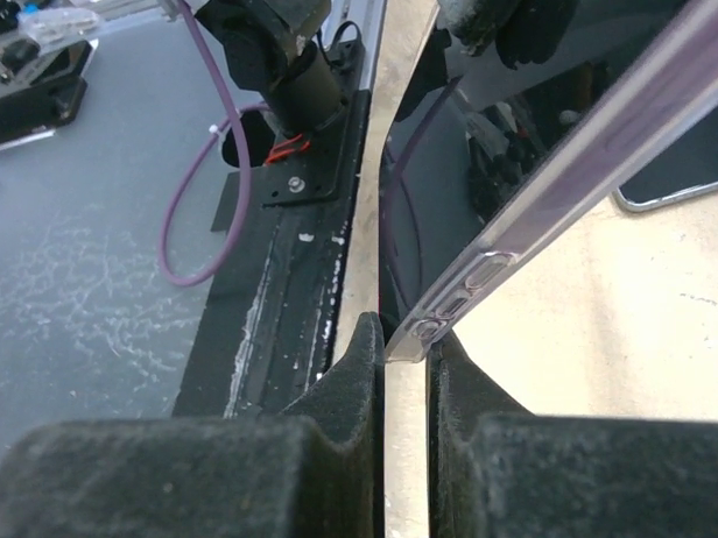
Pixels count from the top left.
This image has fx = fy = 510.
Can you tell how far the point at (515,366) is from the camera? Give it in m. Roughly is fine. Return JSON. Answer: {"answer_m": 0.29}
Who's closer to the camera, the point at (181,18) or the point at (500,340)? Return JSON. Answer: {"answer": "point at (500,340)"}
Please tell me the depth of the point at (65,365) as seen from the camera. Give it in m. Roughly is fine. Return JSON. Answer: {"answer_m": 0.43}
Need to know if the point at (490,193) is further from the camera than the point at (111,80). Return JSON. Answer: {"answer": false}
